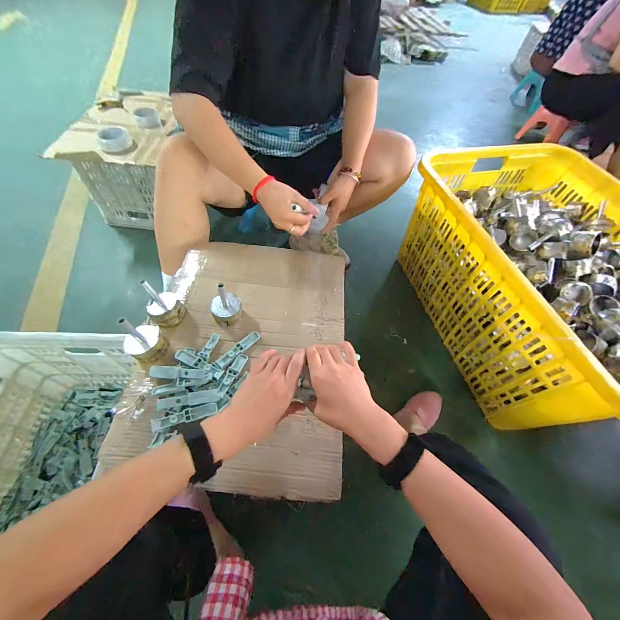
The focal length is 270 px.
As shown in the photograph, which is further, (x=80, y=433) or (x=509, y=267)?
(x=80, y=433)

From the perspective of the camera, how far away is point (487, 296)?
71.0cm

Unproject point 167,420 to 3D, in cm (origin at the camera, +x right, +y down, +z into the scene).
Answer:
(-23.1, 17.8, 44.4)

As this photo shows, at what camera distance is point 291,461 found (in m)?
0.451

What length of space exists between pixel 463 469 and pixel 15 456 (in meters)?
0.958

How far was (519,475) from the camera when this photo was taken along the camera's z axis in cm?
80.4

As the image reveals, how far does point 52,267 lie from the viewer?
1099 millimetres

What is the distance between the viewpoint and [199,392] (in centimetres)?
48.5

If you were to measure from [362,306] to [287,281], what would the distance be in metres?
0.447

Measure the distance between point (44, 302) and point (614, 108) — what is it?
2.883 metres

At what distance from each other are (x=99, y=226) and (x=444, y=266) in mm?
1370

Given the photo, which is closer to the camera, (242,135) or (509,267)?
(509,267)

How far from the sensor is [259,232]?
120.2 cm

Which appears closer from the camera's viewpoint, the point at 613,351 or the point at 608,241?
the point at 613,351

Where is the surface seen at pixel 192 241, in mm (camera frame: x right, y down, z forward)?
(-319, -186, 743)

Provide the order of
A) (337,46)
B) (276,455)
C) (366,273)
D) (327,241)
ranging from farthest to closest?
(366,273)
(327,241)
(337,46)
(276,455)

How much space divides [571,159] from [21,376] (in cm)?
171.8

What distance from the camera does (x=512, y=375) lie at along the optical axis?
0.689 metres

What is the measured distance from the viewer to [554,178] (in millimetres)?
975

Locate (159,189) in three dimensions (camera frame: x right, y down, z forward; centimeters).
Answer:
(-35.4, -28.3, 64.4)

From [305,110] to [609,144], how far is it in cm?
181.6

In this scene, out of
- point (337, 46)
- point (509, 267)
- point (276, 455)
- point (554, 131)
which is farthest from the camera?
point (554, 131)

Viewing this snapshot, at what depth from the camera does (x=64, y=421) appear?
686 millimetres
